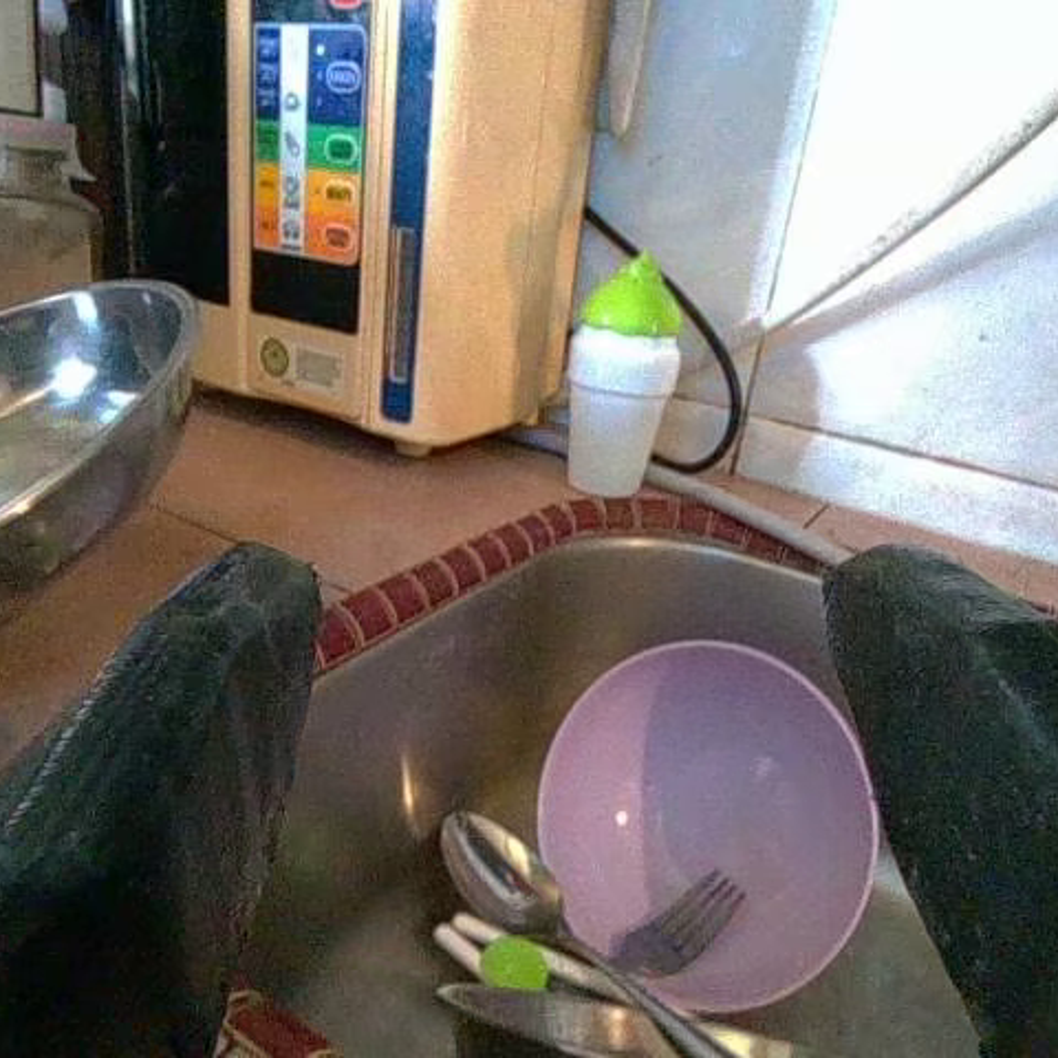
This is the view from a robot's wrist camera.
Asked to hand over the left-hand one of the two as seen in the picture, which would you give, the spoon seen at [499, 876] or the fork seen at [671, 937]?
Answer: The spoon
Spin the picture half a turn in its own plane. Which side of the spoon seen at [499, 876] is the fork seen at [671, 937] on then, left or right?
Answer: Left
